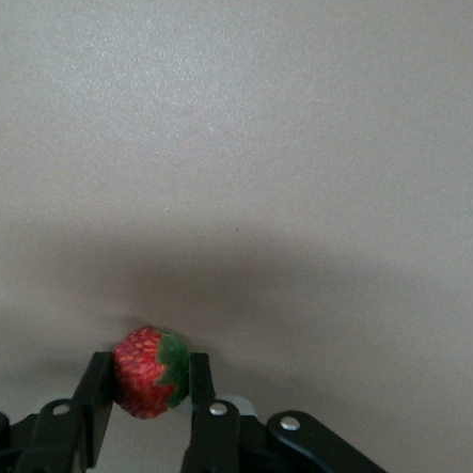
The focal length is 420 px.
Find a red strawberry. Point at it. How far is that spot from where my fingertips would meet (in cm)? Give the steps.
Where the fingertips would meet: pixel (149, 377), depth ≈ 16.4 cm
Red strawberry: pixel (147, 373), depth ≈ 14.8 cm
Ahead = object depth - fingertip depth = 14.8 - 16.4 = -1.6 cm
Right of the fingertips ≈ 0.1 cm
Down from the fingertips ≈ -0.8 cm
Total distance = √(ahead² + right² + down²) = √((-1.6)² + 0.1² + (-0.8)²) = 1.8 cm
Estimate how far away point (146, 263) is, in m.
0.168
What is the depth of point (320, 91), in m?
0.158
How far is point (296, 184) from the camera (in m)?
0.162
